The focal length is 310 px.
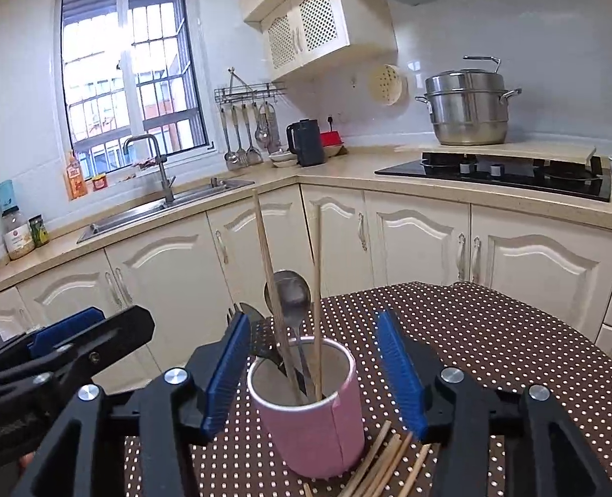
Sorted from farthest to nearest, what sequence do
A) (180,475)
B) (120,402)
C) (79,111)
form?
1. (79,111)
2. (120,402)
3. (180,475)

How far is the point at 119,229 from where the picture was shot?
0.983 m

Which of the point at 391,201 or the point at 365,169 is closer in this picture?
the point at 391,201

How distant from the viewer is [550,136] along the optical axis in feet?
2.673

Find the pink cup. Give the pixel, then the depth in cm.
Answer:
(310, 410), 17.3 cm

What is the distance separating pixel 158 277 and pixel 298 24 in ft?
4.545

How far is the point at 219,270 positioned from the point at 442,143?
37.70 inches

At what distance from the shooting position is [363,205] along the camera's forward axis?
1023mm

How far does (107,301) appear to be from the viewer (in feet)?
3.185

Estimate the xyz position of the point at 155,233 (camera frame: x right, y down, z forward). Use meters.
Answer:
(-0.553, -0.051, 1.036)

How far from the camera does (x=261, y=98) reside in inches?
66.65

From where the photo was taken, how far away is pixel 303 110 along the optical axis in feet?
6.105

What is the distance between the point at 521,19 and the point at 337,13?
790mm

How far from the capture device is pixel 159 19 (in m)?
1.342

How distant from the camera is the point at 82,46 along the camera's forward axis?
1131mm

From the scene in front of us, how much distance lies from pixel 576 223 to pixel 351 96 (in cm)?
147.4

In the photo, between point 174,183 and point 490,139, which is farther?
point 174,183

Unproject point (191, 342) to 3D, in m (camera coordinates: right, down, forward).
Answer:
(-0.485, 0.399, 1.204)
